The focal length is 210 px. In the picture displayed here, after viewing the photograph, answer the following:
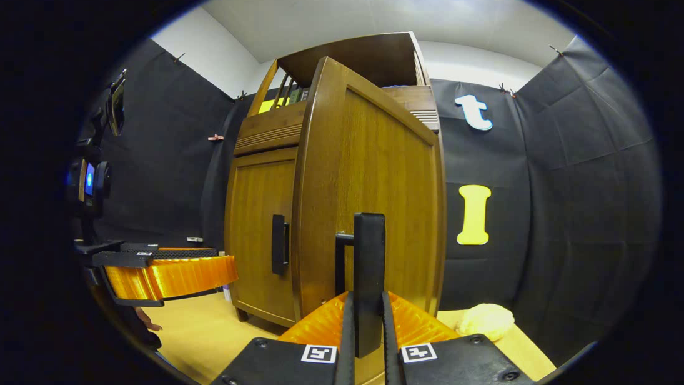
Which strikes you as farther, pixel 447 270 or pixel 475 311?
pixel 447 270

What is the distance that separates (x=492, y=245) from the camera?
69.2 cm

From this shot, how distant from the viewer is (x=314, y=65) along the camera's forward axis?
0.716 m

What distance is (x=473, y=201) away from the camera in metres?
0.757

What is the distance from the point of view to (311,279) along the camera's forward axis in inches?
5.35

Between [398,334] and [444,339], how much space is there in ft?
0.074

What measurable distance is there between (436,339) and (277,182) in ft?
1.466

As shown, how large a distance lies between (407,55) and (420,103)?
483 millimetres

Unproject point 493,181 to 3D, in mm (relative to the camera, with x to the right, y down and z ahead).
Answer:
(694, -67, 735)

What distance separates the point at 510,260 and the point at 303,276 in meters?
1.003

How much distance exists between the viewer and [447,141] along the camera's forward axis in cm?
84.2

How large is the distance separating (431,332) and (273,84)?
6.182 ft

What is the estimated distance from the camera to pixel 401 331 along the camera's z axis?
72 mm

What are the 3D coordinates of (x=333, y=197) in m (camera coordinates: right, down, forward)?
(-0.007, 0.004, 0.163)

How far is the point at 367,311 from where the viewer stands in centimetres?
10.7

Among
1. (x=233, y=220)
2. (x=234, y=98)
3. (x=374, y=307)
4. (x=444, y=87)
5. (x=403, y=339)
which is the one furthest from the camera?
(x=234, y=98)

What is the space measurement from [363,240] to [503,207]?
0.926 m

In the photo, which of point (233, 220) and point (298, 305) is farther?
point (233, 220)

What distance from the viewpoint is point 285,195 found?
434 mm

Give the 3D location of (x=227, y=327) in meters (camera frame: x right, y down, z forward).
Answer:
(-0.362, 0.439, 0.391)

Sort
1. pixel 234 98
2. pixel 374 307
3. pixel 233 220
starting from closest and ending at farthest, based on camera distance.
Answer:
1. pixel 374 307
2. pixel 233 220
3. pixel 234 98

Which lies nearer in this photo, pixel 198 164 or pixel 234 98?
pixel 198 164

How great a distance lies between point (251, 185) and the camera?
0.482 metres
